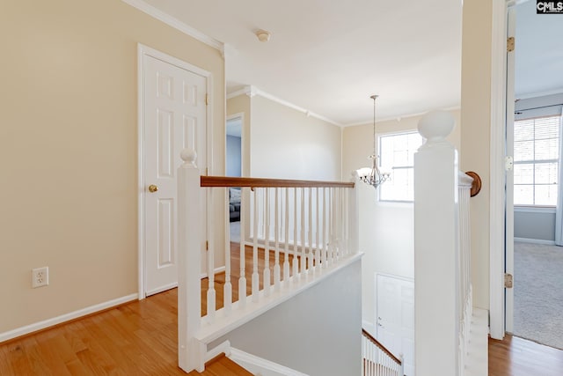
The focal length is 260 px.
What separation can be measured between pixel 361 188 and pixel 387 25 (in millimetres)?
3855

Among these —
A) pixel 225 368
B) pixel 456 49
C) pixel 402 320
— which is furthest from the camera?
pixel 402 320

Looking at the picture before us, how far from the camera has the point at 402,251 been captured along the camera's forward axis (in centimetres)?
513

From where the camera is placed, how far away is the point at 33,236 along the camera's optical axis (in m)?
1.63

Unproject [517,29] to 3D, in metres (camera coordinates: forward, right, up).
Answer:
(2.70, 2.48, 1.67)

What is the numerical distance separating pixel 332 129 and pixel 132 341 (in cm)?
546

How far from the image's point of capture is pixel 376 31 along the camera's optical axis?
8.20ft

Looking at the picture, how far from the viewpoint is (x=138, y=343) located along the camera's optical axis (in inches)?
60.2

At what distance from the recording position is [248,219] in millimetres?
4266

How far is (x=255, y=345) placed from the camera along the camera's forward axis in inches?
64.9

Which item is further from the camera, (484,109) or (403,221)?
(403,221)

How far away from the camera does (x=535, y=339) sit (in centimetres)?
151

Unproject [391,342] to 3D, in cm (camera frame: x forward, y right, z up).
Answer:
(514, 219, -310)

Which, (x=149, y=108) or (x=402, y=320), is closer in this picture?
(x=149, y=108)

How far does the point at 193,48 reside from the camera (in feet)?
8.23

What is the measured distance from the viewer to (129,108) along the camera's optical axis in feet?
6.74

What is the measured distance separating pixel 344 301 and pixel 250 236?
70.4 inches

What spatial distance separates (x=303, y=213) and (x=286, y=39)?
183 centimetres

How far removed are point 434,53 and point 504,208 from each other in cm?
219

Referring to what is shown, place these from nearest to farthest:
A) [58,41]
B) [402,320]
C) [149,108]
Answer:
[58,41] < [149,108] < [402,320]

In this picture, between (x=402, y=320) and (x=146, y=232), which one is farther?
(x=402, y=320)

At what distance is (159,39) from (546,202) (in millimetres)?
6430

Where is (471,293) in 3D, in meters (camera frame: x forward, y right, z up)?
(1.53, 1.14, -0.63)
